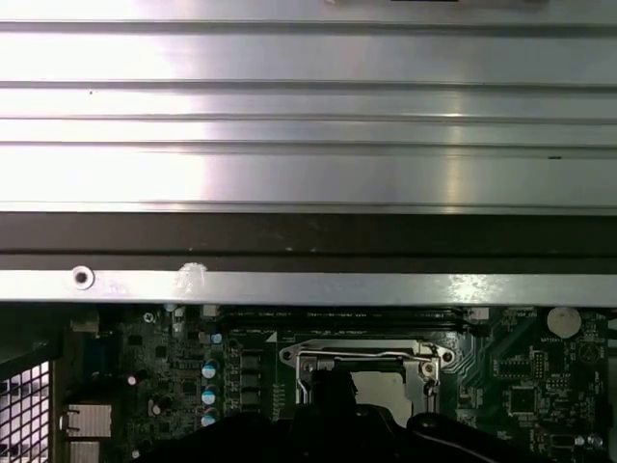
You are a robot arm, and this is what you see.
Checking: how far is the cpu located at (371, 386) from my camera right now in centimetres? 21.6
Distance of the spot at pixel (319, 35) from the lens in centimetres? 24.7
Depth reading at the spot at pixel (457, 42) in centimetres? 24.6
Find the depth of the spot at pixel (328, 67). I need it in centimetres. 24.7
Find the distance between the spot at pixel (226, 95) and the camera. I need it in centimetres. 24.9
